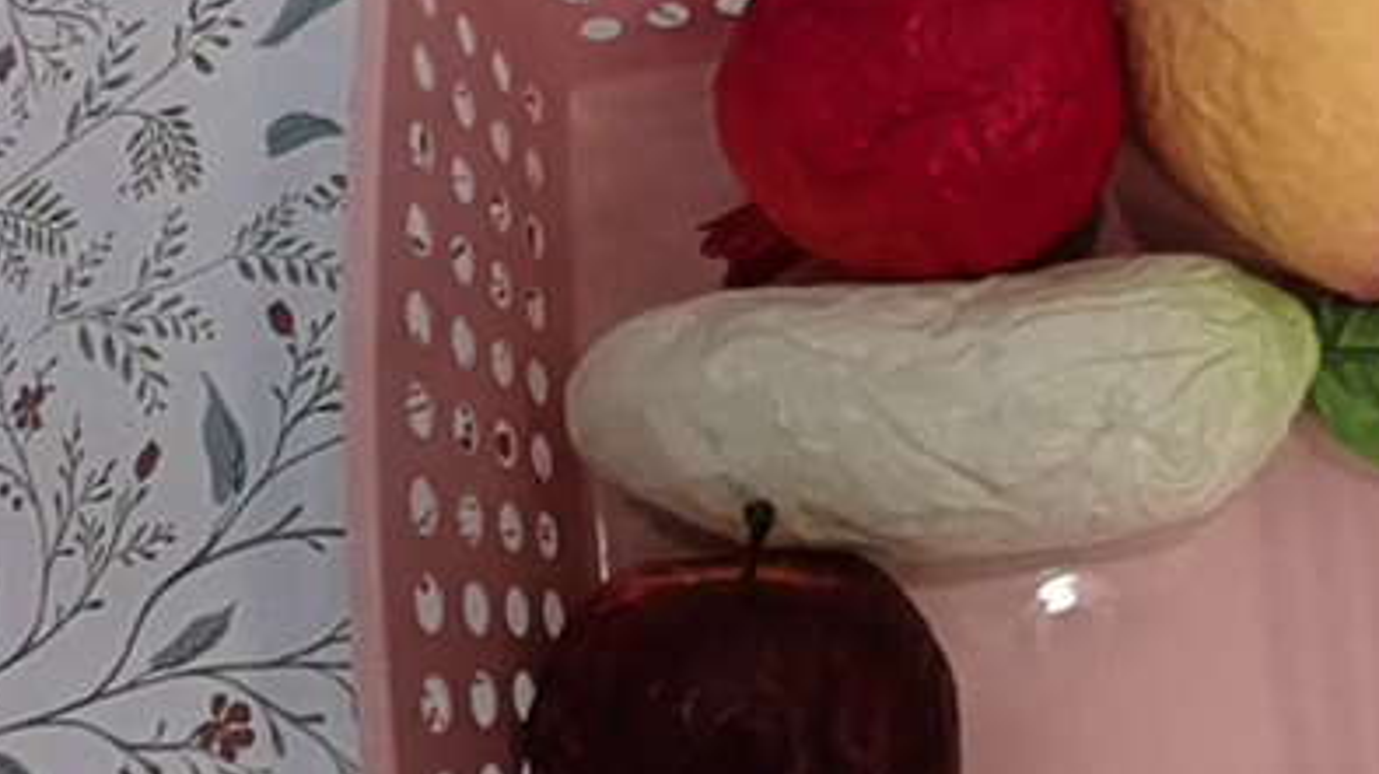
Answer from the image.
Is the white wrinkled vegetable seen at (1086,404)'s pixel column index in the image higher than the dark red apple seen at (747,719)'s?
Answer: Yes.
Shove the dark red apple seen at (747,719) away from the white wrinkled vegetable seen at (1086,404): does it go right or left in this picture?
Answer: Left.
